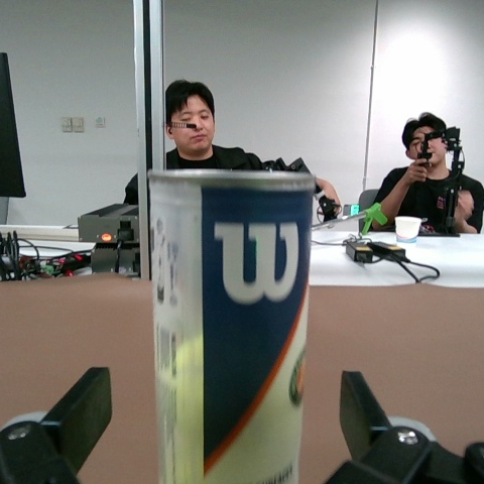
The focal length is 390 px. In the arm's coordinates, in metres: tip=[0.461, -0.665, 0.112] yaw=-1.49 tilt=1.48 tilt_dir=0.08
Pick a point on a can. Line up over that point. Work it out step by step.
Can: pixel (231, 231)
Going straight down, the gripper lands at: (226, 393)
Offset right in the picture ≈ 0.001 m
Offset up in the picture ≈ -0.006 m, after correcting for the viewing angle (in raw pixels, the point is above the landing spot)
Picture right, in the arm's axes = (cos(yaw), sin(yaw)) = (cos(-1.49), sin(-1.49)) = (0.081, -0.997)
Picture up, in the arm's axes = (-sin(yaw), cos(yaw)) = (0.997, 0.081)
Move = offset right × picture right + offset up × picture up = 0.001 × (0.081, -0.997) + (-0.006) × (0.997, 0.081) = (-0.006, -0.001) m
Target = tip + move = (0.461, -0.665) + (-0.006, -0.001) = (0.455, -0.666) m
Length of the move = √((-0.006)² + (-0.001)²) = 0.006 m
Already lined up (within 0.02 m)? 0.006 < 0.02, so yes
